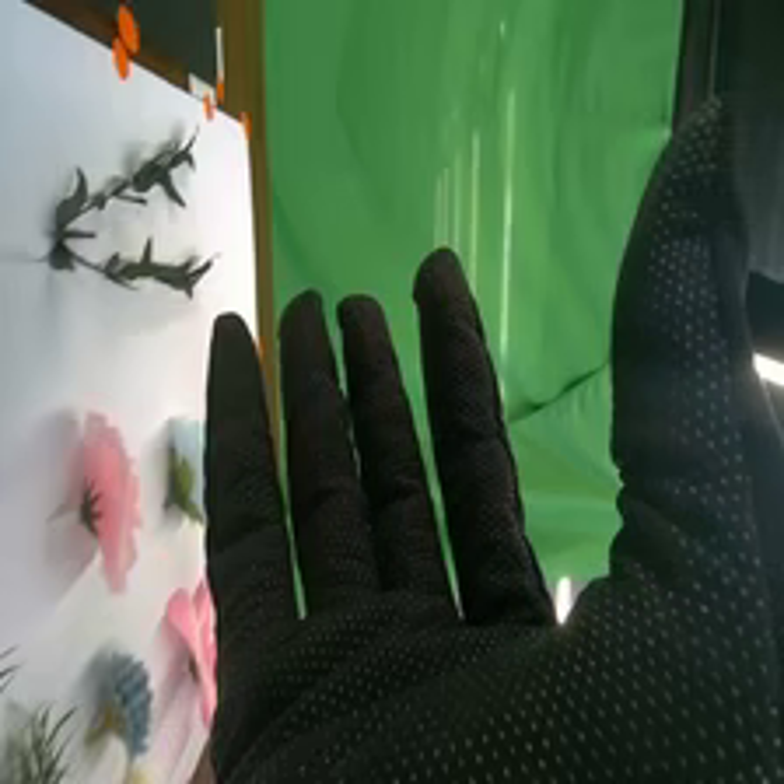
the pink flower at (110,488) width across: 2.7 cm
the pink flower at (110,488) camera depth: 19.5 cm
